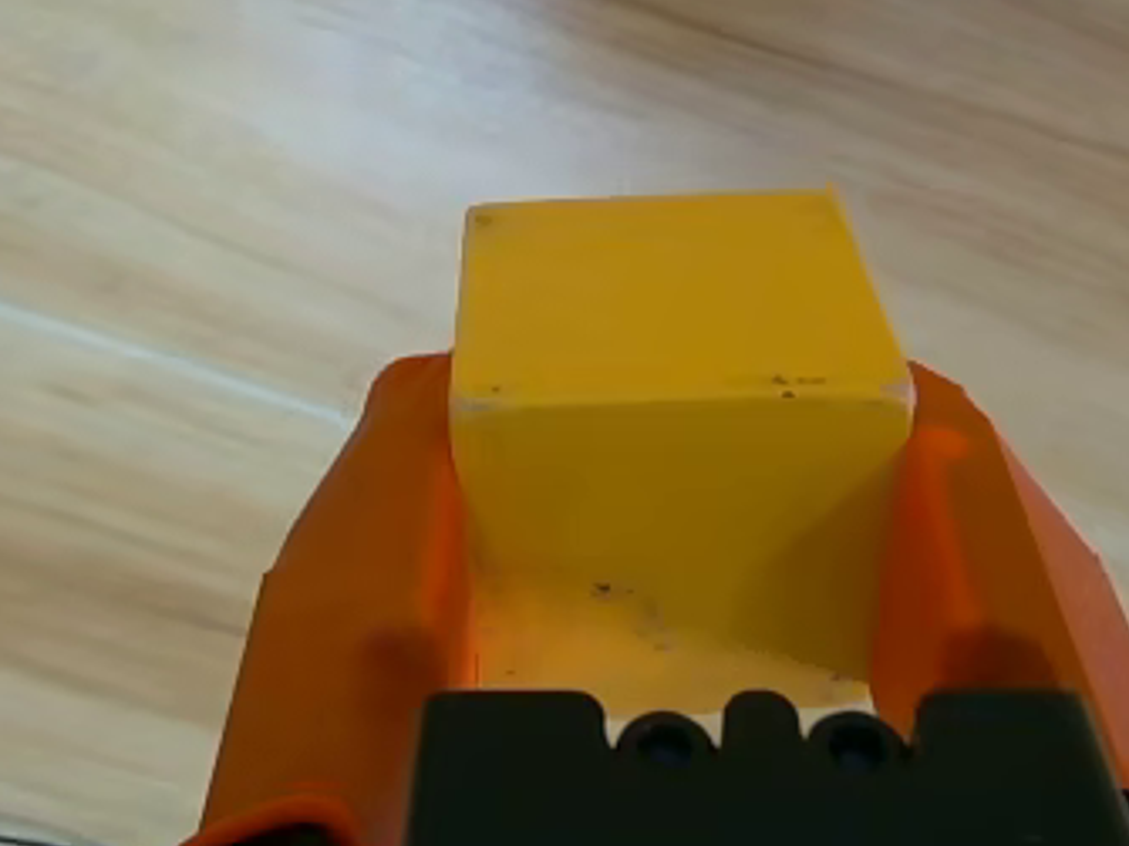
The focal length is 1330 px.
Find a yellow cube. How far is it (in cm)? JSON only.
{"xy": [682, 379], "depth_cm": 12.0}
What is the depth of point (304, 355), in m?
0.259
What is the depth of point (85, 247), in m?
0.250
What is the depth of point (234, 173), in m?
0.242
